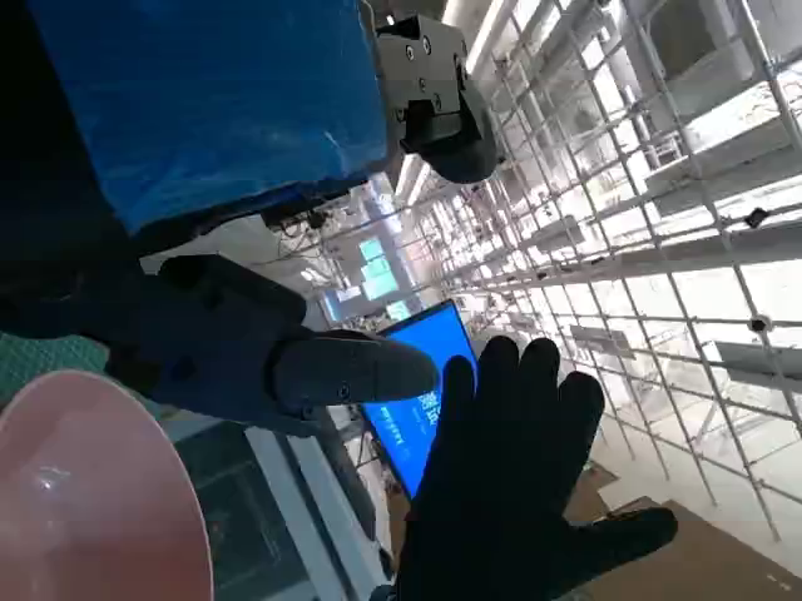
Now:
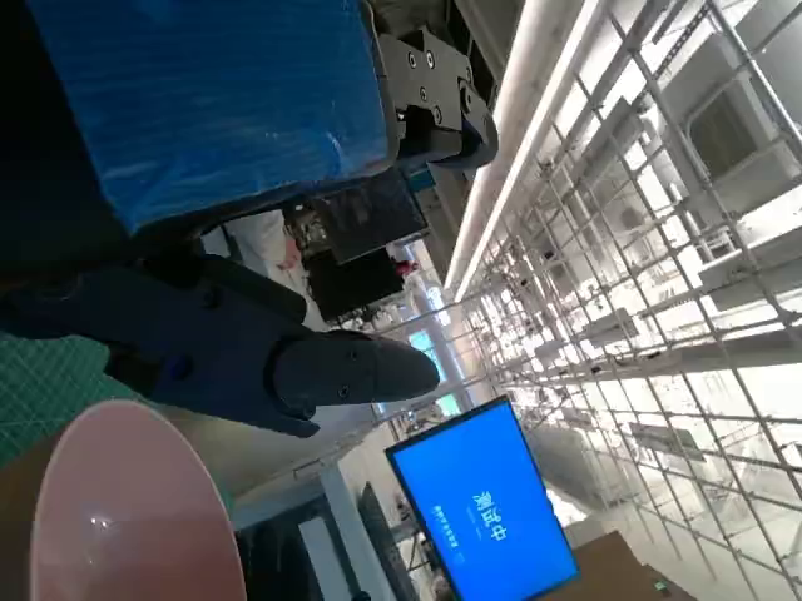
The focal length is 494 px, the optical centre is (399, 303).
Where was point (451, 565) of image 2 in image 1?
[397, 460]
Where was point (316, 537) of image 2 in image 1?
[263, 441]
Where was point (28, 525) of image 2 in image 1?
out of view
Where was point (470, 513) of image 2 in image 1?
[415, 413]
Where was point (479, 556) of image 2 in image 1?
[424, 451]
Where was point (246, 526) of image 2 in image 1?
[190, 433]
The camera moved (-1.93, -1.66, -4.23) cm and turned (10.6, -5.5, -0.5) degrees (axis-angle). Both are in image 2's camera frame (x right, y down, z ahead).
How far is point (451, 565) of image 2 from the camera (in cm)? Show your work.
Same point in image 1: (397, 460)
Lens distortion: small
With the camera's turn undone = (397, 460) rotated by (-10.6, 5.5, 0.5) degrees = (445, 569)
Disparity in x = 445 − 451 = -6 px, too small to triangulate
Depth ≈ 118.1 cm
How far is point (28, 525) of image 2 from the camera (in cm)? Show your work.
Same point in image 1: out of view, so can't triangulate
Depth ≈ 19.3 cm
